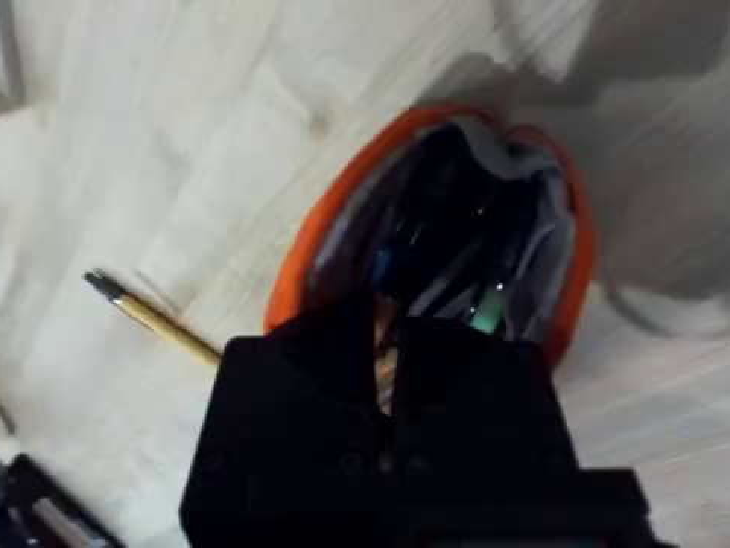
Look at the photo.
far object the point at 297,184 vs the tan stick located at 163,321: tan stick located at 163,321
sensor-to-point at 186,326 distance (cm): 40.4
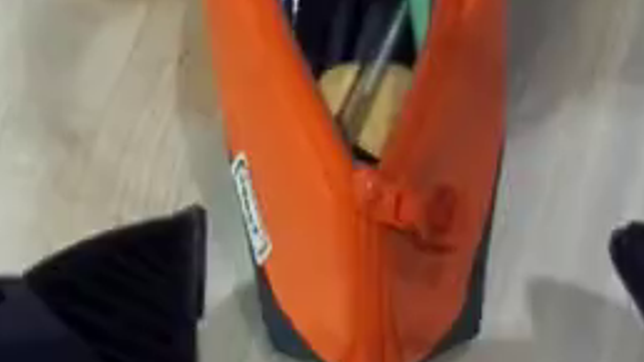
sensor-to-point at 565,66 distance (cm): 37.5
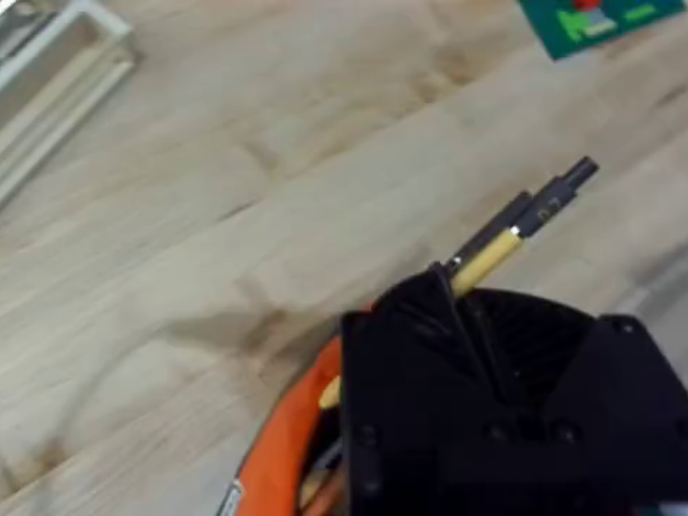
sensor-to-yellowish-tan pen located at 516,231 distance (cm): 19.2
